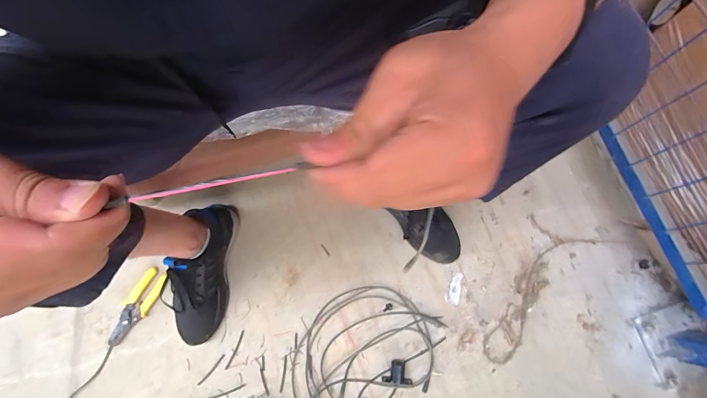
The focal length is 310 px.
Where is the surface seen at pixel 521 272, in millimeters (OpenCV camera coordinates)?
(374, 164, 685)

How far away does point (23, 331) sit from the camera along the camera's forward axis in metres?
0.649

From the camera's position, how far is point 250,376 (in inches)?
24.57

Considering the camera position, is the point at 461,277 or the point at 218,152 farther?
the point at 461,277

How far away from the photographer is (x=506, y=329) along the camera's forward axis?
2.112ft

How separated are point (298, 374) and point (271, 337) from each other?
9.2 cm

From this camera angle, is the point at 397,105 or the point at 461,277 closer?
the point at 397,105

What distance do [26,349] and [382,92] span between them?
93.4cm

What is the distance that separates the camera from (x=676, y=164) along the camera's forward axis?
2.057 feet

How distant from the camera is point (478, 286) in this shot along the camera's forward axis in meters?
0.673

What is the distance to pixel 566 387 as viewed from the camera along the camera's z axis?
2.039ft

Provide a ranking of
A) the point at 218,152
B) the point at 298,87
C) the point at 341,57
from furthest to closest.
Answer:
the point at 218,152
the point at 298,87
the point at 341,57

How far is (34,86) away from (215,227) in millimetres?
371

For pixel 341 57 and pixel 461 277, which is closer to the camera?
pixel 341 57

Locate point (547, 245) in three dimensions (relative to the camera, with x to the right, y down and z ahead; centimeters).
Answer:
(44.1, 10.5, 69.8)

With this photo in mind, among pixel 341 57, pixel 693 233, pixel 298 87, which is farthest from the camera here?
pixel 693 233

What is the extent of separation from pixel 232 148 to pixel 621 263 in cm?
87.0

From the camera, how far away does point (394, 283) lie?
67.0 cm

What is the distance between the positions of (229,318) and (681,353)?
3.017 ft

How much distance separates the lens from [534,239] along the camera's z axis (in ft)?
2.303

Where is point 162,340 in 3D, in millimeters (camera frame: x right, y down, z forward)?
(-401, 297, 645)

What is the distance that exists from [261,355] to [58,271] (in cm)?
59.4

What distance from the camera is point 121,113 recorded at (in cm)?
32.1
